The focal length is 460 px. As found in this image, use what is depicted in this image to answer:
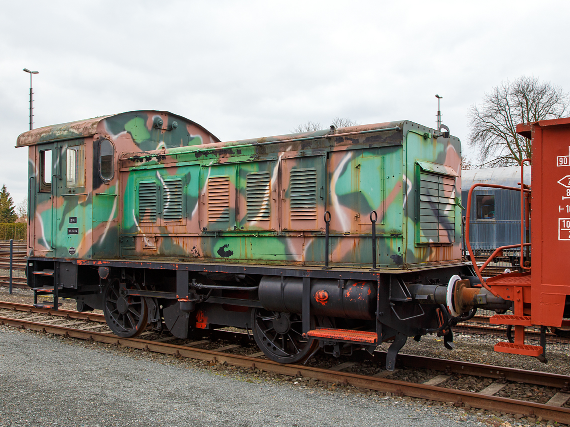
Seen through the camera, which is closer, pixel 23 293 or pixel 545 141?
pixel 545 141

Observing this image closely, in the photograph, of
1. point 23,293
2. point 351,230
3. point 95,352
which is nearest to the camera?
point 351,230

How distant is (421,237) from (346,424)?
258cm

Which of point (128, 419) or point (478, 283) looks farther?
point (478, 283)

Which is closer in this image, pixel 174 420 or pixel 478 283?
pixel 174 420

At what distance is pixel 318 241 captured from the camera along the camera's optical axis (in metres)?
6.25

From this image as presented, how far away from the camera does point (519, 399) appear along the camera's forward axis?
4999 millimetres

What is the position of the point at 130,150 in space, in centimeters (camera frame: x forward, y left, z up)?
(844, 281, 114)

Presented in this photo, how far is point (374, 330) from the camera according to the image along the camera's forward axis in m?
5.66

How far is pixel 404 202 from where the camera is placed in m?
5.65

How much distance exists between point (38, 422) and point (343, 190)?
4.22m

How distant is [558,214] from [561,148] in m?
0.60

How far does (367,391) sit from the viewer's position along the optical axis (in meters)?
5.31

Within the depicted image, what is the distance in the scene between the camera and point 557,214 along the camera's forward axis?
165 inches

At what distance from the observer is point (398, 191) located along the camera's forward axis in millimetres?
5677

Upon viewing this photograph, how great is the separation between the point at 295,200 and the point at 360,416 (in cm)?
294

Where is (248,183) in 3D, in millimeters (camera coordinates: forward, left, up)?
(6868, 544, 443)

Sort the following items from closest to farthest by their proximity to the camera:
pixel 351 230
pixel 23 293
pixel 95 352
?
pixel 351 230
pixel 95 352
pixel 23 293

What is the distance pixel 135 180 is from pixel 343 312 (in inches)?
179

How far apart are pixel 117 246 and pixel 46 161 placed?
215 centimetres

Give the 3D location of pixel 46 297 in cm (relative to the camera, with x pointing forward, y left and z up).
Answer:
(1236, 633, -225)

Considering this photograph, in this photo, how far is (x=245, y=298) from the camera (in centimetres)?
690

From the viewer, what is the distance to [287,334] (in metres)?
6.34
